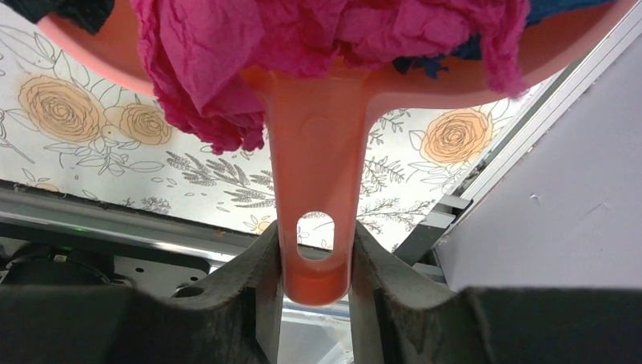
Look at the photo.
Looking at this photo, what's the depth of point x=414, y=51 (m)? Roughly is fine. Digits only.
0.07
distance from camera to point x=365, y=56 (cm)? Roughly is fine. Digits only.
7
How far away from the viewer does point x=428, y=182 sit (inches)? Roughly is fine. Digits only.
9
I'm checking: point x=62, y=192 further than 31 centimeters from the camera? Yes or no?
no
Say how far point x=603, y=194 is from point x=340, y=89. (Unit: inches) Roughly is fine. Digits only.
9
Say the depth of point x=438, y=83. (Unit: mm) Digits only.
82
